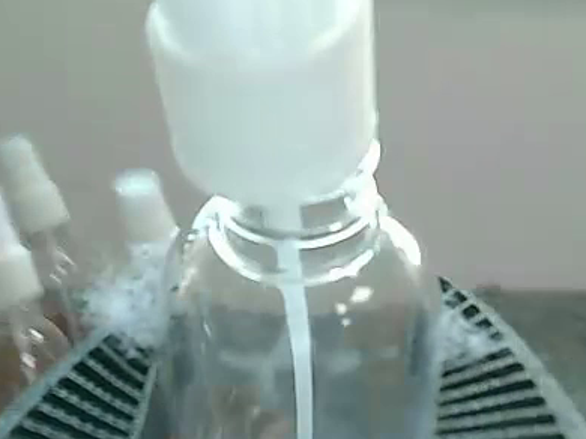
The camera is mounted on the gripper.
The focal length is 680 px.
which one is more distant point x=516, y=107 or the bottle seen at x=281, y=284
Point x=516, y=107 is further.

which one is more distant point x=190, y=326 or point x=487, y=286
Point x=487, y=286 is further.

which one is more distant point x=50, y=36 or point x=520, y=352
Point x=50, y=36 is further.

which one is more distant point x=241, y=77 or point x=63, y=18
Point x=63, y=18 is further.

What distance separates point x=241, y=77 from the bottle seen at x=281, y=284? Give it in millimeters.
34 millimetres

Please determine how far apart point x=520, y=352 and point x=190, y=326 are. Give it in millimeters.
Around 50 millimetres.

